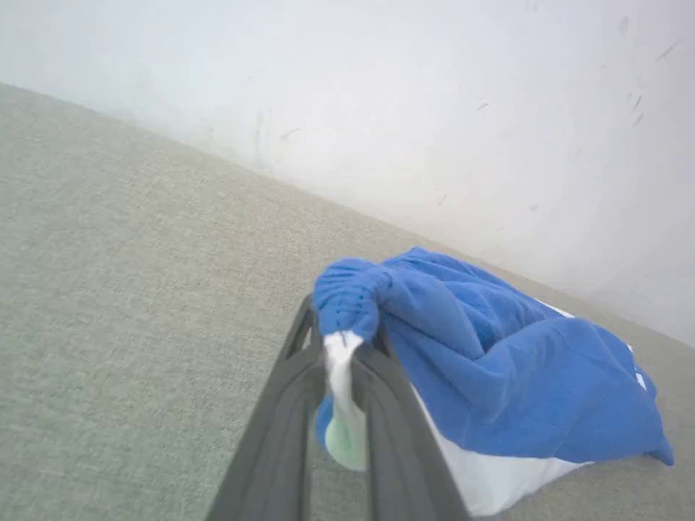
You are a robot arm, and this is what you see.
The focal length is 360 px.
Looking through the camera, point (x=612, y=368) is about 8.7 inches away.
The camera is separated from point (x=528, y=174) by 18.3 inches.
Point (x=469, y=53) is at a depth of 14.7 inches.
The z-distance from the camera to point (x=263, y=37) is 14.7 inches.
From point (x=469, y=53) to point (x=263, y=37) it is 8.7 inches.
